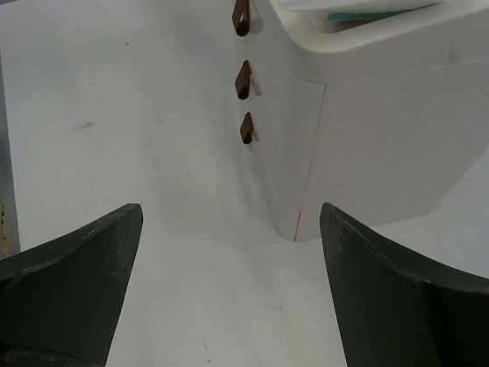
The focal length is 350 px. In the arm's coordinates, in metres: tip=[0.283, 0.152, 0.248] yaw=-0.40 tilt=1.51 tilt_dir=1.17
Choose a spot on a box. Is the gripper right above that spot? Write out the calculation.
Box: pixel (386, 108)
Going straight down, the gripper lands at: (241, 330)
Offset right in the image ≈ 0.096 m
Offset up in the image ≈ 0.092 m
Image right, in the arm's axes = (cos(yaw), sin(yaw)) = (cos(-0.40), sin(-0.40)) = (0.921, -0.389)
Image up, in the arm's axes = (-sin(yaw), cos(yaw)) = (0.389, 0.921)
Move = offset right × image right + offset up × image up = 0.096 × (0.921, -0.389) + 0.092 × (0.389, 0.921) = (0.124, 0.047) m
New position = tip + move = (0.283, 0.152) + (0.124, 0.047) = (0.407, 0.199) m
Distance to move = √(0.124² + 0.047²) = 0.133 m
Lined up (within 0.02 m)? 0.133 ≥ 0.02, so no
